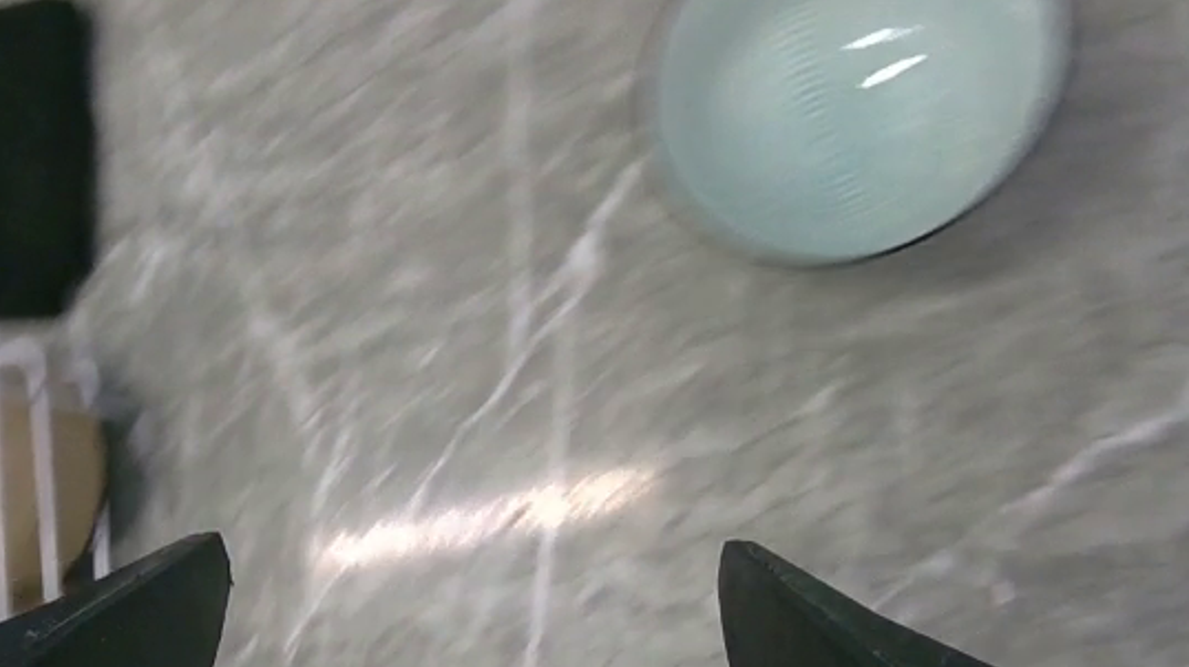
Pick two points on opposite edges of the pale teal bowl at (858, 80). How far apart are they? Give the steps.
Real size ≈ 12.7 cm
Opposite edges: (650, 96), (1057, 96)
Size in pixels = 1057 - 650 = 407 px
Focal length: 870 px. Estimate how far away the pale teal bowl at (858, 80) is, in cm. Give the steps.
Depth = focal length * real size / size in pixels = 870 * 12.7 / 407 = 27.1 cm
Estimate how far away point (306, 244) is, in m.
0.391
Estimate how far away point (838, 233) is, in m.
0.282
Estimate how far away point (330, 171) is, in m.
0.388
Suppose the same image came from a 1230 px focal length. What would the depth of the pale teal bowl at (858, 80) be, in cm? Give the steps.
Depth = focal length * real size / size in pixels = 1230 * 12.7 / 407 = 38.4 cm
